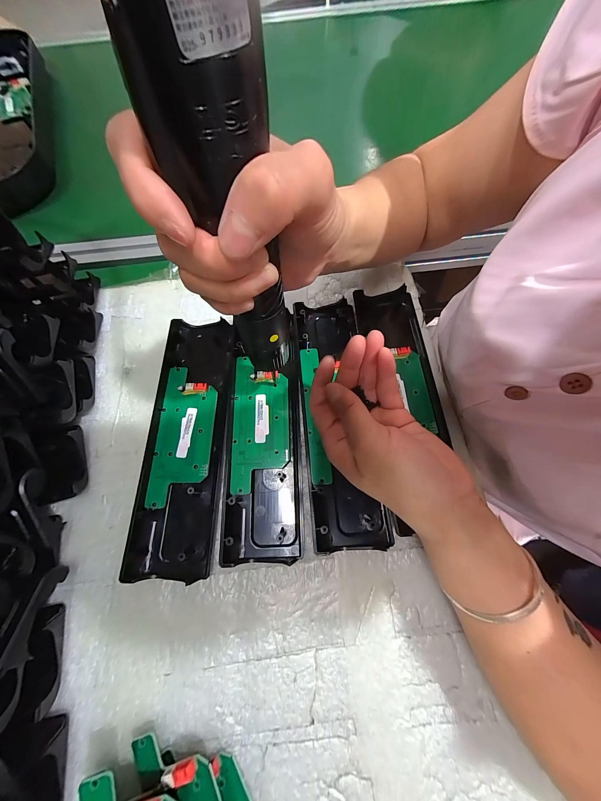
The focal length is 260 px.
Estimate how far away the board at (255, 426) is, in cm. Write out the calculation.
Edges: (246, 357), (240, 495)
Real span ≈ 13.7 cm
Apparent span = √((246 - 240)² + (495 - 357)²) = 138 px
Depth = focal length × real span / apparent span = 260 × 13.7 / 138 = 25.8 cm
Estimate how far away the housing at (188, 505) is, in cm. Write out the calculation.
Edges: (193, 325), (163, 579)
Real span ≈ 25.1 cm
Apparent span = √((193 - 163)² + (579 - 325)²) = 256 px
Depth = focal length × real span / apparent span = 260 × 25.1 / 256 = 25.5 cm
